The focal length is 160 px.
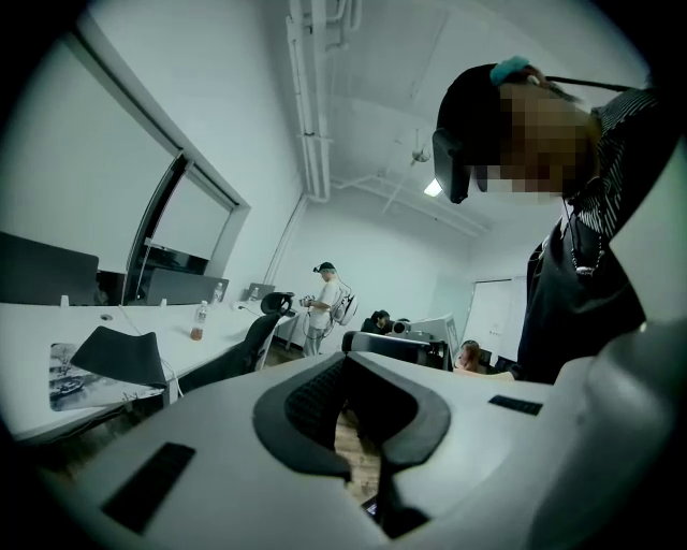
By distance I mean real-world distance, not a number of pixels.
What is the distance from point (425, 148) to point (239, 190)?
227.4 centimetres

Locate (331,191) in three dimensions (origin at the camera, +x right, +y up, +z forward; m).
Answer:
(-0.233, 1.560, 2.788)

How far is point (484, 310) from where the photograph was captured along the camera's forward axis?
7.803ft

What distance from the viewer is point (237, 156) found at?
970 millimetres

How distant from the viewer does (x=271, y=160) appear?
1.425 metres

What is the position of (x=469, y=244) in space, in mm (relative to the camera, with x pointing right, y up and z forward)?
(2712, 696, 2975)

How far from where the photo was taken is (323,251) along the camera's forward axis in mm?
2691

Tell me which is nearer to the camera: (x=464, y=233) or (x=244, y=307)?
(x=244, y=307)

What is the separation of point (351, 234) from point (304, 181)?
1197mm

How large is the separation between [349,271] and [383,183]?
66.16 inches

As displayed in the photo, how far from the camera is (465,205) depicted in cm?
243.3

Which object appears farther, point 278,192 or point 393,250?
point 393,250

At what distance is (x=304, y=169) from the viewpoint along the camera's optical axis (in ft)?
7.066

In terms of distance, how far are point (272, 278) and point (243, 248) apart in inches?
37.69

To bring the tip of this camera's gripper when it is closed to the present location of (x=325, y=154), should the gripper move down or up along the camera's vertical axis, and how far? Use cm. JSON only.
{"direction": "up", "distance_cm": 155.6}

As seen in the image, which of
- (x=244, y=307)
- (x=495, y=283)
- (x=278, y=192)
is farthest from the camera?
(x=495, y=283)

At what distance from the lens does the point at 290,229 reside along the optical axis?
8.336ft

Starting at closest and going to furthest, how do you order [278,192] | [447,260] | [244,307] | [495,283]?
1. [244,307]
2. [278,192]
3. [495,283]
4. [447,260]

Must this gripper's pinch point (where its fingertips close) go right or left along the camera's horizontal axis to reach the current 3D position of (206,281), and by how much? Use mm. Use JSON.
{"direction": "left", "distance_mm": 1095}

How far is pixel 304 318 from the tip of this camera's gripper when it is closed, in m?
2.672

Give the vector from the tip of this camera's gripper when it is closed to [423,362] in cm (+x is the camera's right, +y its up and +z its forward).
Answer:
(8.9, -5.1, 6.3)

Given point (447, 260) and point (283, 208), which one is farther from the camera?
point (447, 260)

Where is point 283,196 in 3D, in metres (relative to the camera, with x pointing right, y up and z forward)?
(-0.825, 1.111, 2.038)

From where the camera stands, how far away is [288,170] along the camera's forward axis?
185.3cm

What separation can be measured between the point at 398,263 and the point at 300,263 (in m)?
1.705

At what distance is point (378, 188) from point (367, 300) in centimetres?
200.8

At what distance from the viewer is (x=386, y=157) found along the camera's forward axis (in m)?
2.130
